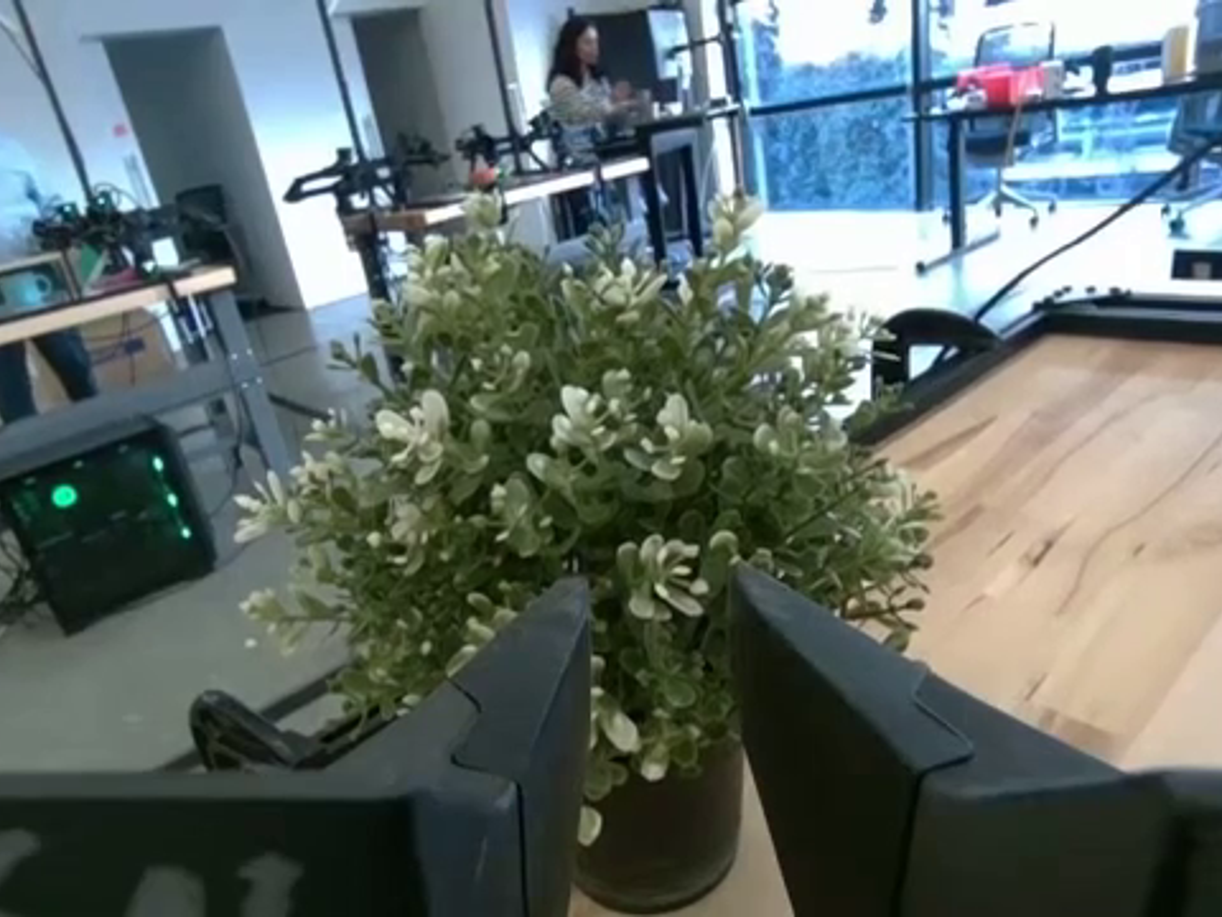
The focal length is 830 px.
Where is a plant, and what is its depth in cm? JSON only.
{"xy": [607, 444], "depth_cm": 17.9}
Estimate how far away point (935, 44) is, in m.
3.989
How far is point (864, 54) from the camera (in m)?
4.166
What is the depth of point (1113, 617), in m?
0.367
